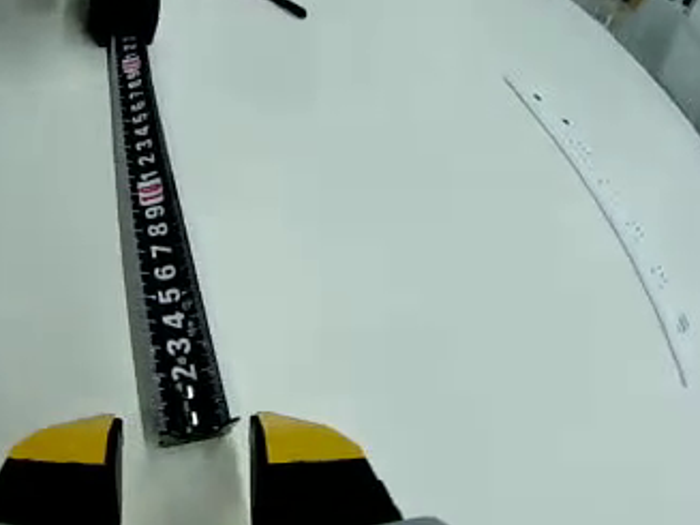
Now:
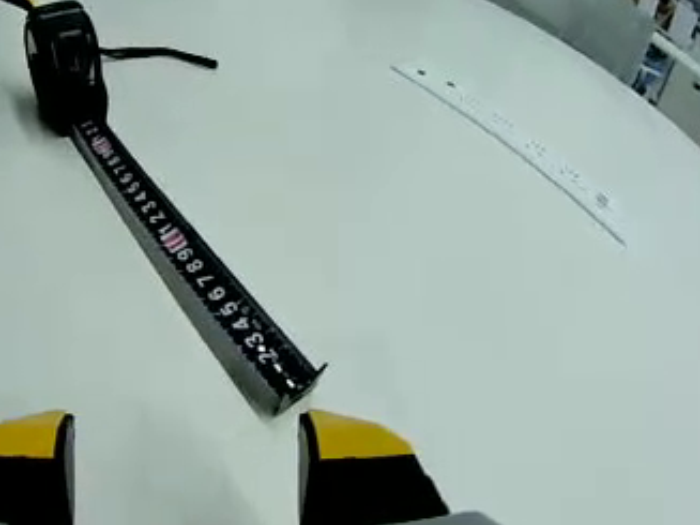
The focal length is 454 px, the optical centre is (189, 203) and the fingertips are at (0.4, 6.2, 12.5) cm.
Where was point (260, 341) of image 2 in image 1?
[184, 351]
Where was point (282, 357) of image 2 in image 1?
[200, 382]
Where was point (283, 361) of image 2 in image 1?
[199, 387]
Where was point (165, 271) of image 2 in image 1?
[125, 225]
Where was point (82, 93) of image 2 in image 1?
[131, 2]
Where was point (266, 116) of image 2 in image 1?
[340, 86]
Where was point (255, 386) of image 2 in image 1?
[151, 406]
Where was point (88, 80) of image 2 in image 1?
out of view
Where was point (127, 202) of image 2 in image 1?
[124, 133]
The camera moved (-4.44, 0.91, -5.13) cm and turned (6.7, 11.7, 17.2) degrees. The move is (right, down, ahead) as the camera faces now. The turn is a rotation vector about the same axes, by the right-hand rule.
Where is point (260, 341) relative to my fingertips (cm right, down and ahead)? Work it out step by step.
Match in image 1: (184, 351)
Lens distortion: small
With the camera's turn undone = (184, 351) rotated by (-6.7, -11.7, -17.2) degrees = (144, 423)
Disparity in x = 144 - 260 = -116 px
Pixels from centre = 144 - 189 = -45 px
Depth = (focal length · move right - pixels from centre · move ahead) / disparity = (454 · (-4.44) - (-45) · (-5.13)) / (-116) = (-2015.76 - 230.85) / (-116) = -2246.61 / (-116) = 19.4 cm
Right of the camera ≈ 3.1 cm
Down from the camera ≈ 6.1 cm
Offset = (right, down, depth) - fingertips = (3.1, 6.1, 19.4) - (0.4, 6.2, 12.5) = (2.7, -0.1, 6.9) cm
Would closing now pinch that exact spot? no
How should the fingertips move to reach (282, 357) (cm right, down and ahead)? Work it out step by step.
Match in image 1: (200, 382)
Lens distortion: small
With the camera's turn undone = (200, 382) rotated by (-6.7, -11.7, -17.2) degrees = (170, 449)
Disparity in x = 170 - 282 = -112 px
Pixels from centre = 170 - 189 = -19 px
Depth = (focal length · move right - pixels from centre · move ahead) / disparity = (454 · (-4.44) - (-19) · (-5.13)) / (-112) = (-2015.76 - 97.47) / (-112) = -2113.23 / (-112) = 18.9 cm
Right of the camera ≈ 4.1 cm
Down from the camera ≈ 6.8 cm
Offset = (right, down, depth) - fingertips = (4.1, 6.8, 18.9) - (0.4, 6.2, 12.5) = (3.7, 0.6, 6.4) cm
Would closing now pinch that exact spot? no
